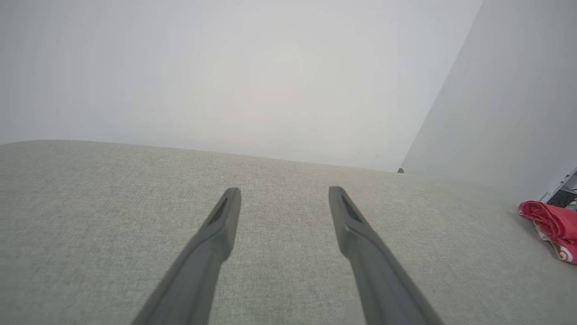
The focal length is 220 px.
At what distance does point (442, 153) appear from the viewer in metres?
0.69

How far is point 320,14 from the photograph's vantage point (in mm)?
440

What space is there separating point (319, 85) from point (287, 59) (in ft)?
0.32

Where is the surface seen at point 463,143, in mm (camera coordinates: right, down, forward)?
(556, -42, 681)

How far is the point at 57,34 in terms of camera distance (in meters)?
0.39

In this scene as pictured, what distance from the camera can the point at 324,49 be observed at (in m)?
0.48

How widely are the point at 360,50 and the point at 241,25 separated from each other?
0.26 metres

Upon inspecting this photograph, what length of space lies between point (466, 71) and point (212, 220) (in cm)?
74.7

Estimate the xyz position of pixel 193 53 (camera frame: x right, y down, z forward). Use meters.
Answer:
(-0.190, -0.208, 0.444)

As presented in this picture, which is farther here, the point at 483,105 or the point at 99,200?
the point at 483,105

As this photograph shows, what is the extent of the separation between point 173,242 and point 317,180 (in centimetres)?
21.4

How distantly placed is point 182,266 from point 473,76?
2.587 ft

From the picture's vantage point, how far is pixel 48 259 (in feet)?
0.54

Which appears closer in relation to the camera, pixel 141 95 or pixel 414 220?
pixel 414 220

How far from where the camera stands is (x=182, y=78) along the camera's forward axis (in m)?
0.47

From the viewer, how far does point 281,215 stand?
0.836 ft

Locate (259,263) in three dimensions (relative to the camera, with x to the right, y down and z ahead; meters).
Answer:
(-0.024, 0.095, 0.195)

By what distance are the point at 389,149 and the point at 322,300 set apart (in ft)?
1.89

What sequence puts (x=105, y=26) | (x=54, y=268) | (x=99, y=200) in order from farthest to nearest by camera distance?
(x=105, y=26)
(x=99, y=200)
(x=54, y=268)

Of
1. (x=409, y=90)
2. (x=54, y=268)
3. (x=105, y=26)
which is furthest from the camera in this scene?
(x=409, y=90)

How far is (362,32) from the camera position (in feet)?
1.55

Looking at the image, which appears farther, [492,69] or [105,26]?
[492,69]

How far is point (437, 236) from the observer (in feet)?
0.91
